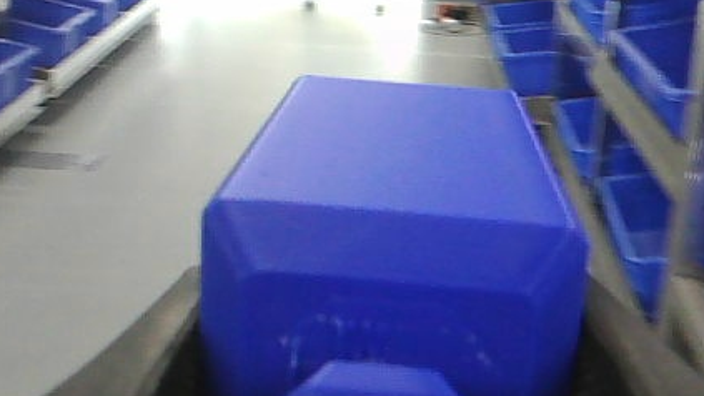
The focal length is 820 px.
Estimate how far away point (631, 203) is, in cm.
210.9
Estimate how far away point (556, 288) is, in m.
0.096
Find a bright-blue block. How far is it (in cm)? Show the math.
Position in the image: (393, 183)
Edge pixels: (200, 312), (581, 312)
Size in pixels = 581 - 200 = 381 px
Real size ≈ 4.6 cm
Distance = focal length × real size / size in pixels = 820 × 4.6 / 381 = 9.9 cm
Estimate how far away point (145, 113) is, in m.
3.228
